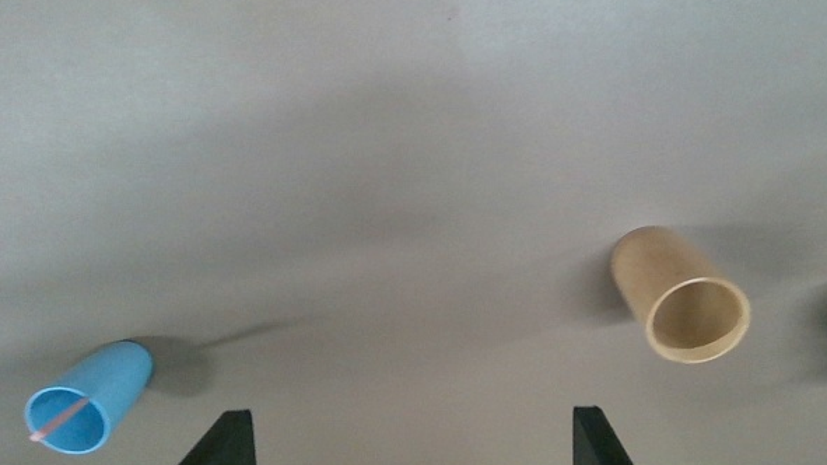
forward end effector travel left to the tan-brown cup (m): 0.334
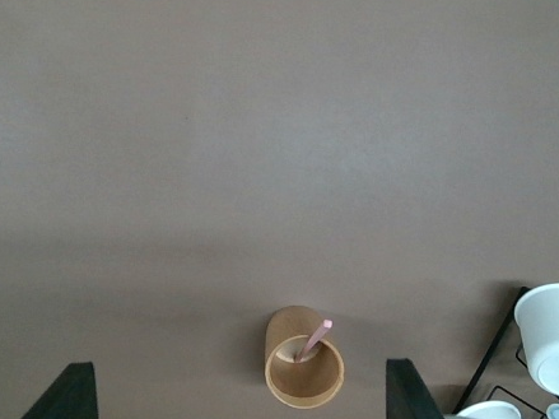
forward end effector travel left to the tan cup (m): 0.376
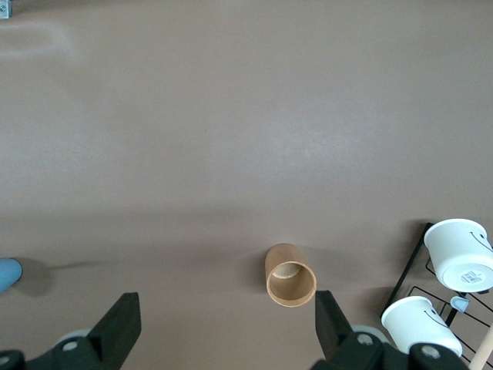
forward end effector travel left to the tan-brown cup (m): 0.398
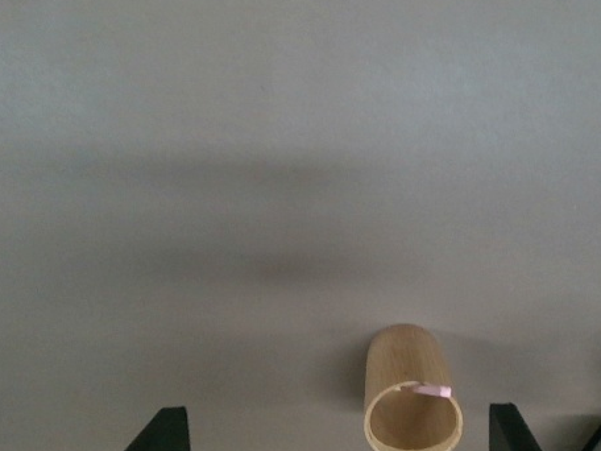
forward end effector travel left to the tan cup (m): 0.296
